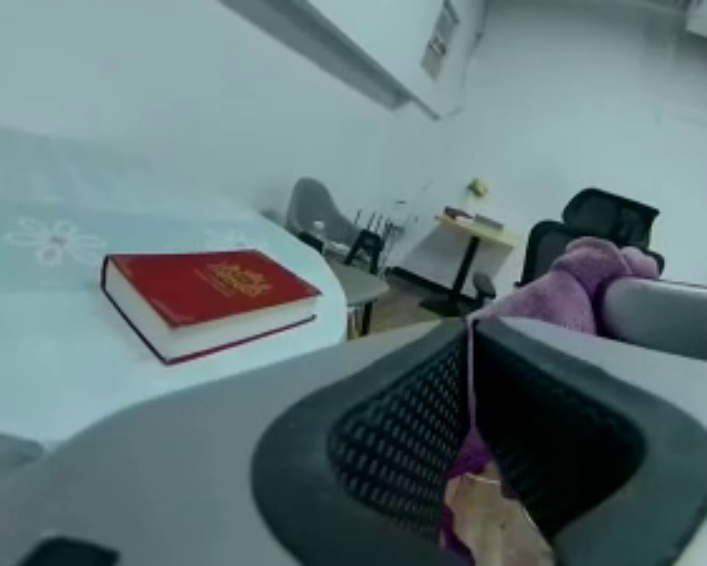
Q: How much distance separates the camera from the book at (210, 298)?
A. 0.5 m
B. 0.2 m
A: A
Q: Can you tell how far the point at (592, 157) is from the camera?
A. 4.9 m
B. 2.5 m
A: B
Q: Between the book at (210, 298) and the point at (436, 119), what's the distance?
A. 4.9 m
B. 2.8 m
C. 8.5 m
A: B
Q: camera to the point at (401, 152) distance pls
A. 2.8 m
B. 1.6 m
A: A
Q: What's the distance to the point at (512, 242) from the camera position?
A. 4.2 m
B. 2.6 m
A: B
